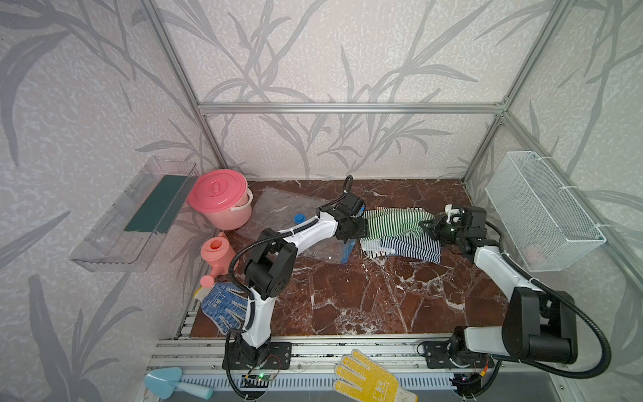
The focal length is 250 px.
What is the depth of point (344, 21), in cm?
76.6
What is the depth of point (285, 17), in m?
0.755
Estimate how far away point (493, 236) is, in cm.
107.1
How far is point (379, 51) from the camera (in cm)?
83.1
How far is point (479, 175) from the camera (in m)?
1.177
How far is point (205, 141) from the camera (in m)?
1.048
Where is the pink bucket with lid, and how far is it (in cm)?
(224, 197), 91.3 cm
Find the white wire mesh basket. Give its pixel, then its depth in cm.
(552, 241), 63.1 cm
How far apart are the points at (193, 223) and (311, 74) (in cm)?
72.5
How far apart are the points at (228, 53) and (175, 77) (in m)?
0.206
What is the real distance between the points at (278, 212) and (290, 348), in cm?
55.1
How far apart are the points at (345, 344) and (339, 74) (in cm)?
91.4
